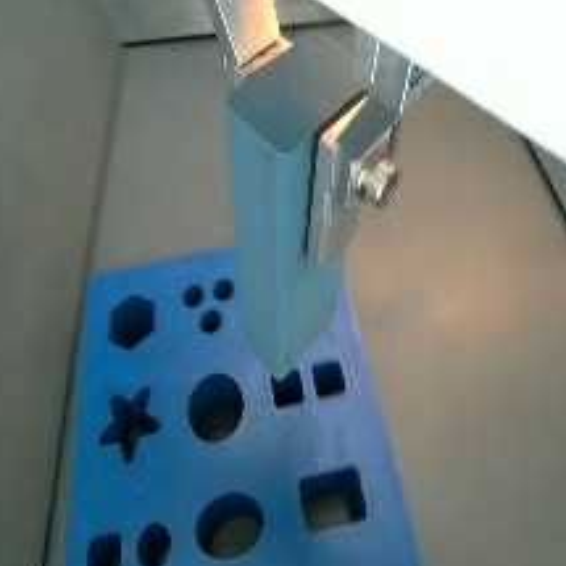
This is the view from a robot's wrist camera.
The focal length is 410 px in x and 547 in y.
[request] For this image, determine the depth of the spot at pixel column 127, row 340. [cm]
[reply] 38 cm
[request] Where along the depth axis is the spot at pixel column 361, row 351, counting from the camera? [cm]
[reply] 33 cm
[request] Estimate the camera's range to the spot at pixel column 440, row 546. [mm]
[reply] 312 mm
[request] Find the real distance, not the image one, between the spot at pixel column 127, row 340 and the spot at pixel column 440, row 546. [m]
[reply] 0.29 m
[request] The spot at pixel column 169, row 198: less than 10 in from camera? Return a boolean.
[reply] false
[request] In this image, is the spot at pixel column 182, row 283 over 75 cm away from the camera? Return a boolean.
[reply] false
